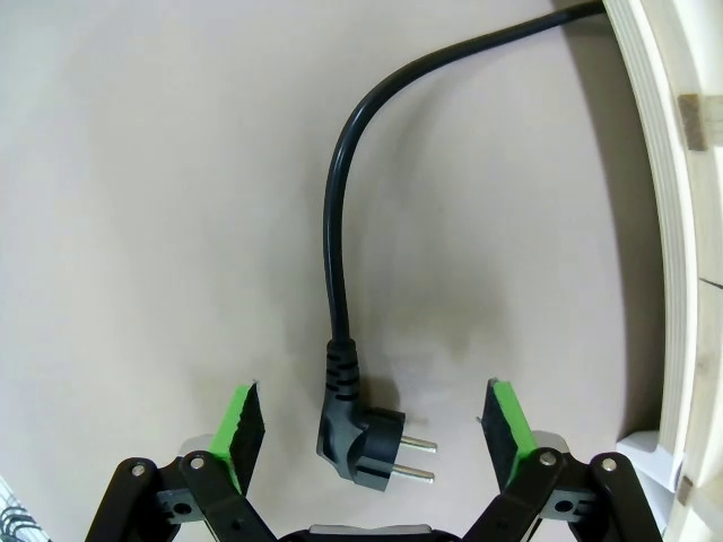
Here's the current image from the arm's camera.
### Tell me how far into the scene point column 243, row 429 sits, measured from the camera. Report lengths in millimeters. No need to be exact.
115 mm

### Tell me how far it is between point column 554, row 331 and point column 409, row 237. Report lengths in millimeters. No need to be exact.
87 mm

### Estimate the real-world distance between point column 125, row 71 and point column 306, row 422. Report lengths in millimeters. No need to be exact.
178 mm

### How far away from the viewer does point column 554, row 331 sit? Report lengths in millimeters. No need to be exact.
183 mm

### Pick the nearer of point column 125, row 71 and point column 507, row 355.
point column 125, row 71

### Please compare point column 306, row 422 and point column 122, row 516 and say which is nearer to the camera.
point column 122, row 516

